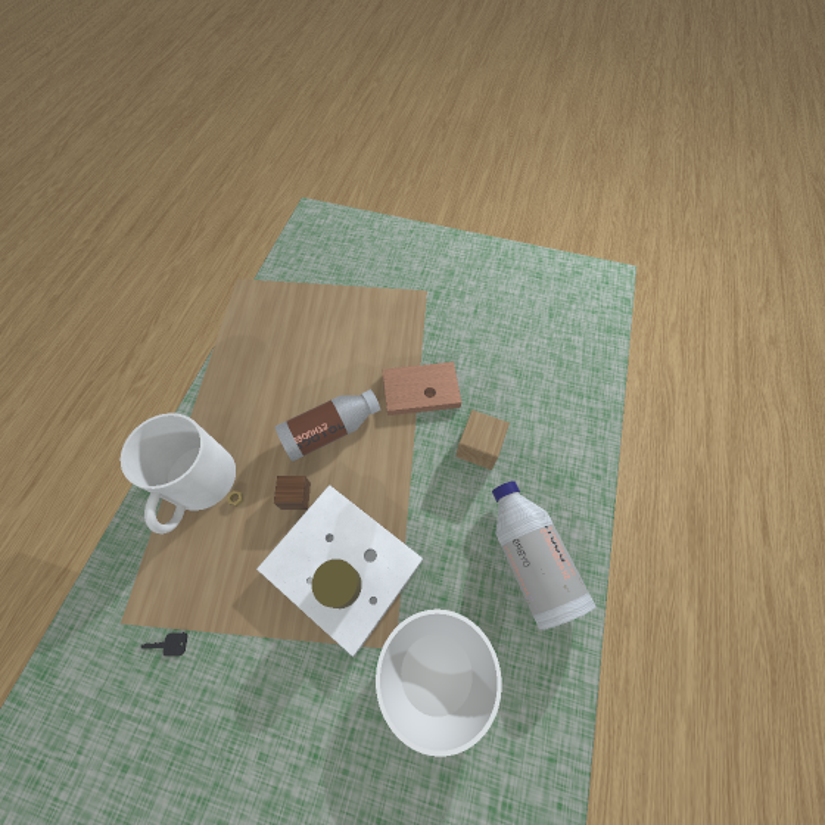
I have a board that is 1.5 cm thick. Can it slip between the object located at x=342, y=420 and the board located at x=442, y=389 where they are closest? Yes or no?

no

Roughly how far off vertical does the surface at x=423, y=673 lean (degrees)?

90

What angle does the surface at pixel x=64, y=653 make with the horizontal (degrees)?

0

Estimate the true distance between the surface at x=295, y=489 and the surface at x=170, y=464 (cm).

17.3

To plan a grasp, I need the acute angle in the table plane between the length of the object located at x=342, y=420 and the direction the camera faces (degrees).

61

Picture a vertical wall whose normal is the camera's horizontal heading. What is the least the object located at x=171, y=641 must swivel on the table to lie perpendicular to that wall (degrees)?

88

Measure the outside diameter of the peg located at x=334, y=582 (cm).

4.5

